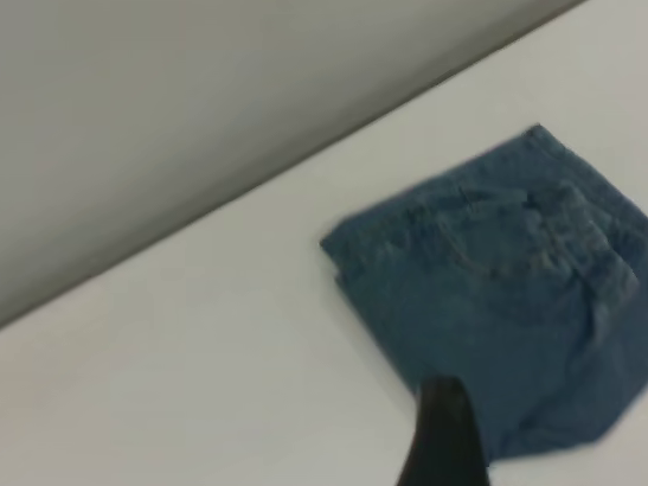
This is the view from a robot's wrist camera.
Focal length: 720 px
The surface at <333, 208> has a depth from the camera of 0.730 metres.
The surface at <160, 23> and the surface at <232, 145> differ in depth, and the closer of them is the surface at <160, 23>.
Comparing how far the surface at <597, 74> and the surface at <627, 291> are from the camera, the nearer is the surface at <627, 291>.
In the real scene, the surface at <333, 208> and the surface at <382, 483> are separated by 0.272 metres, point to point.
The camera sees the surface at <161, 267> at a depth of 0.714 metres.
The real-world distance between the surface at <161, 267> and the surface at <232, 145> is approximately 0.147 metres.
